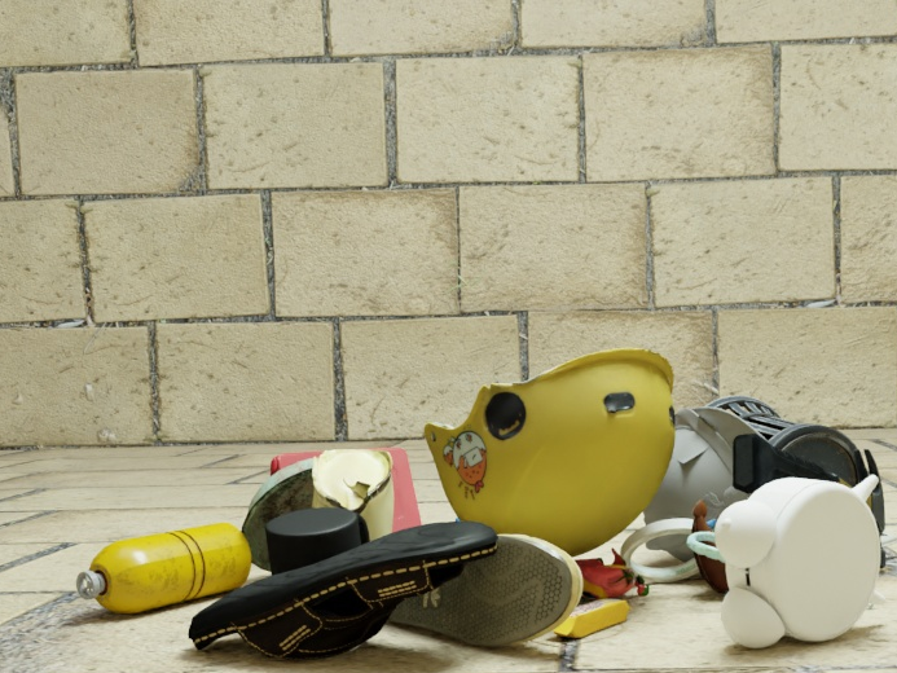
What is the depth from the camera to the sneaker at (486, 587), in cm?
99.6
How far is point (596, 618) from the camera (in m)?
0.980
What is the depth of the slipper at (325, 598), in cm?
92.7
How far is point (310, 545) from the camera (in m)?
1.004
